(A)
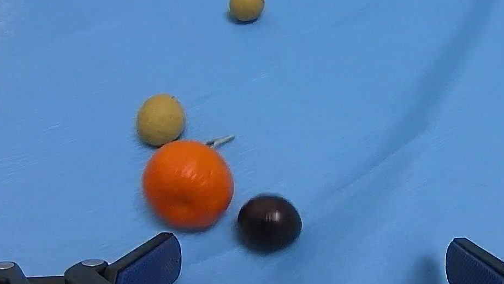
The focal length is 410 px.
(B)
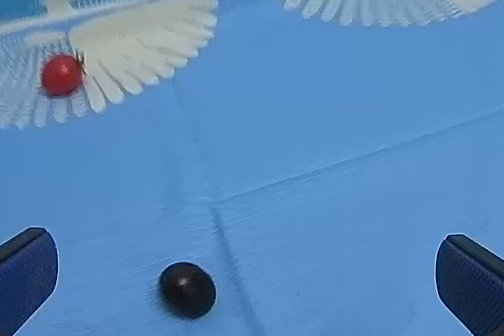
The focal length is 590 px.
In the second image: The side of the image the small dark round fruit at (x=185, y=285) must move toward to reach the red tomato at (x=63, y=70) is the left.
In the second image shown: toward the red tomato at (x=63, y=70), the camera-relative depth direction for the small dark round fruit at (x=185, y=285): farther
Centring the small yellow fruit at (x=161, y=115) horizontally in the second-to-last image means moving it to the right.
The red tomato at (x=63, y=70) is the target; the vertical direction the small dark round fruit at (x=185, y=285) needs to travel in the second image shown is up.
